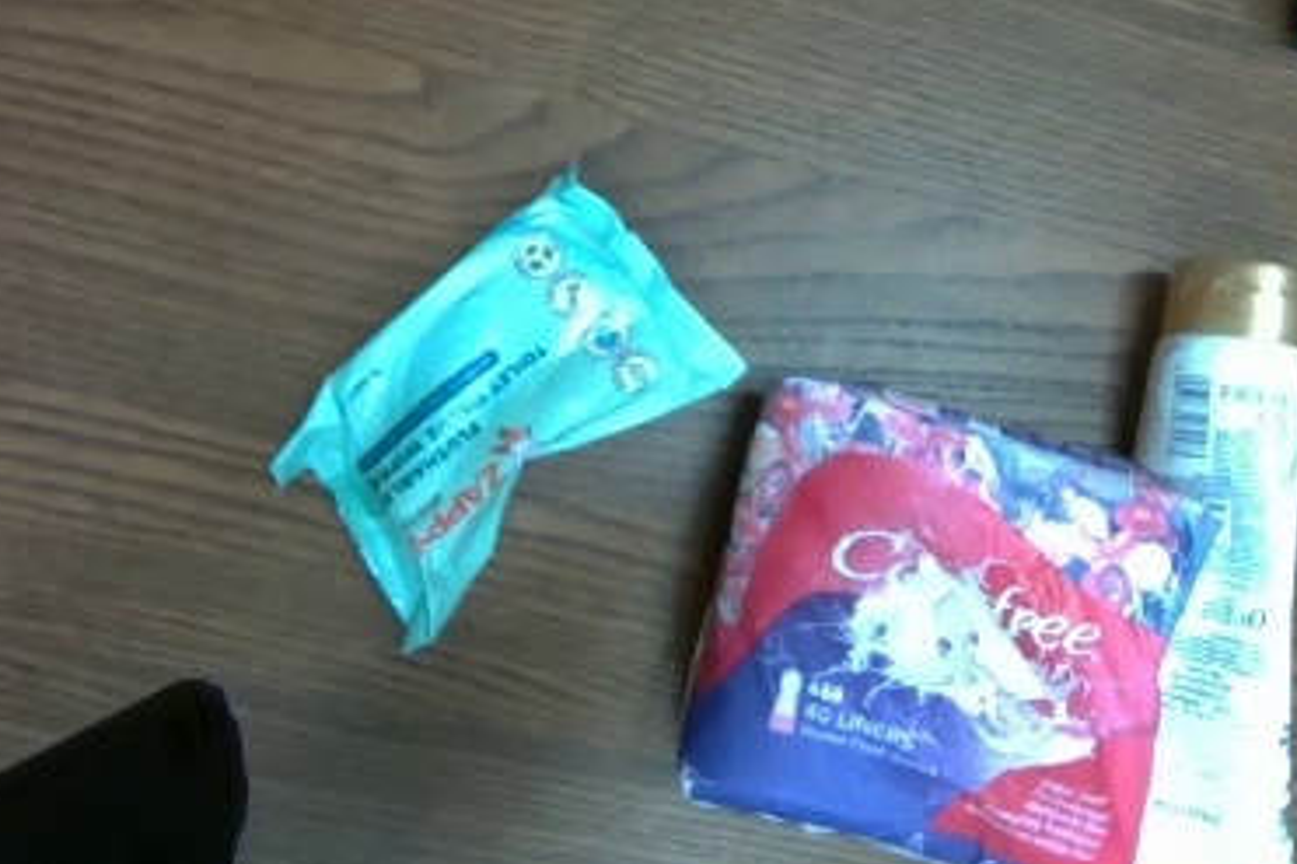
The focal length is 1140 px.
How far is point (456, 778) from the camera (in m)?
0.341
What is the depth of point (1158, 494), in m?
0.316
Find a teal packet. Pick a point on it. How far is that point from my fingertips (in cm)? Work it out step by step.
Where the fingertips would meet: at (801, 751), depth ≈ 9.5 cm
Teal packet: at (550, 348), depth ≈ 32.9 cm
Ahead = object depth - fingertip depth = 32.9 - 9.5 = 23.4 cm
Right of the fingertips ≈ -7.5 cm
Down from the fingertips ≈ -3.4 cm
Distance = √(ahead² + right² + down²) = √(23.4² + (-7.5)² + (-3.4)²) = 24.8 cm
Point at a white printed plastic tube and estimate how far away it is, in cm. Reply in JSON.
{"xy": [1235, 372], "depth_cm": 34.0}
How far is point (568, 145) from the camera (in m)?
0.364
